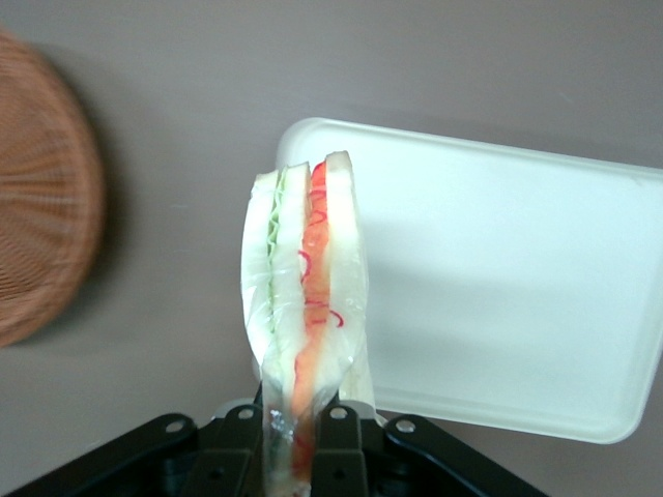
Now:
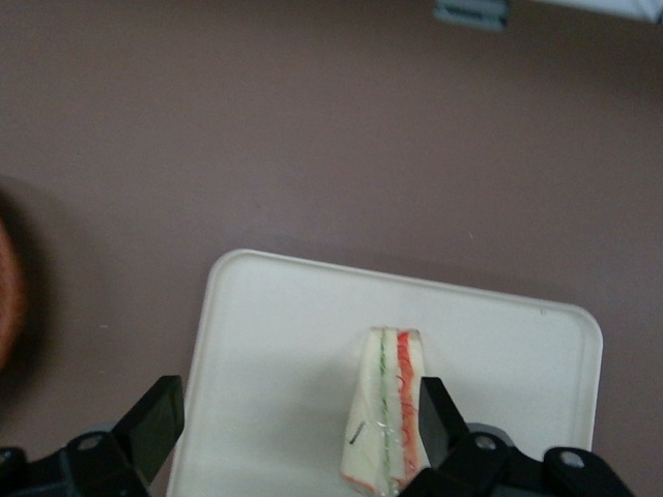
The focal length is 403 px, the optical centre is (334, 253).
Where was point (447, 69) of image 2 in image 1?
out of view
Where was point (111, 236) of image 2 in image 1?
[174, 110]
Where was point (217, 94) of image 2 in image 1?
out of view
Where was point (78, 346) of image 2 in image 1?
[156, 225]
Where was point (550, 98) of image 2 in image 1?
out of view
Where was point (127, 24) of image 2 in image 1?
out of view
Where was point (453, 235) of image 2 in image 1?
[543, 96]
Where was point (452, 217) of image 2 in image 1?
[544, 75]
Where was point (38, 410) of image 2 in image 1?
[129, 285]
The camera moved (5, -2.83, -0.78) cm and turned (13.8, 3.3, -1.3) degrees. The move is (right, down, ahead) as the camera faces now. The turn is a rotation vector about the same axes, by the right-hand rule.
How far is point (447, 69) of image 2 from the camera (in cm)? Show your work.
In image 1: out of view, so can't triangulate
Depth ≈ 41.4 cm
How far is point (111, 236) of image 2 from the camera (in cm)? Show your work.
In image 1: (174, 110)
Lens distortion: small
Corrected for the turn = (174, 110) rotated by (-13.8, -3.3, 1.3) degrees = (158, 207)
Disparity in x = 158 - 111 = 47 px
Pixels from centre = 158 - 334 = -176 px
Depth = (focal length × move right - pixels from centre × move ahead) / disparity = (403 × 5 - (-176) × (-0.78)) / 47 = (2015 - 137.28) / 47 = 1877.72 / 47 = 40.0 cm
